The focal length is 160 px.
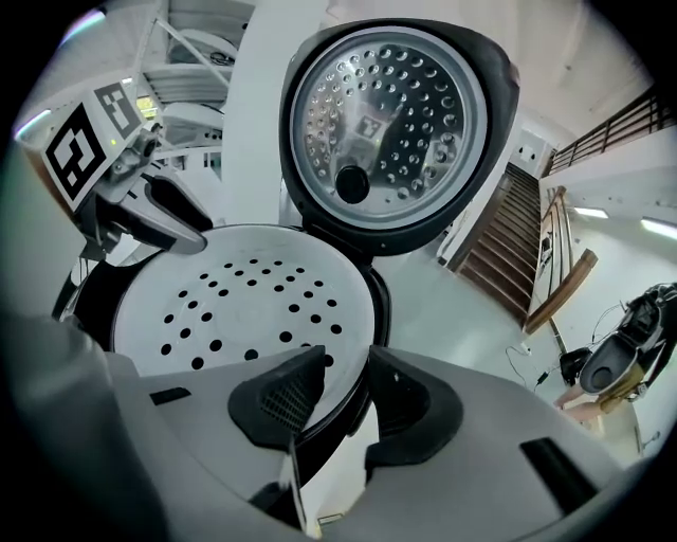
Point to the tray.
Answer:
(243,307)

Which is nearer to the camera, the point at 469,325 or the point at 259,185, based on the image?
the point at 259,185

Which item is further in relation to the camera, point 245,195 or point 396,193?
point 245,195

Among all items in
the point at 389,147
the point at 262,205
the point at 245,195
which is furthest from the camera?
the point at 262,205

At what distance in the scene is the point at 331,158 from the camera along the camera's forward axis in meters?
0.18

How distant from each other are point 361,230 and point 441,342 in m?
1.30

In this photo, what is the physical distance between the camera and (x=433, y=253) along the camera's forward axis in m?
2.10

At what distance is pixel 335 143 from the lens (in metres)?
0.16

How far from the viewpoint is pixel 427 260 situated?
192.0 centimetres

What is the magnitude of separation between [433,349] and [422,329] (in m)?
0.18

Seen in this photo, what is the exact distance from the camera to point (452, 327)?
1.20 meters

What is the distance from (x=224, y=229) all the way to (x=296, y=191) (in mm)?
112

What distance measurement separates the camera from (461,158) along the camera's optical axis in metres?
0.10

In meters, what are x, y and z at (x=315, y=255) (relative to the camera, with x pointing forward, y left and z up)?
(0.169, 0.033, 0.015)

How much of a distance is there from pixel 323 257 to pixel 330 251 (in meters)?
0.01

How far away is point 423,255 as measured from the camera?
6.579ft

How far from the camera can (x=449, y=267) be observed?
6.071 feet

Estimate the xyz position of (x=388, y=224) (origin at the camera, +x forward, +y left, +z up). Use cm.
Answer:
(17.4, -4.8, 5.1)
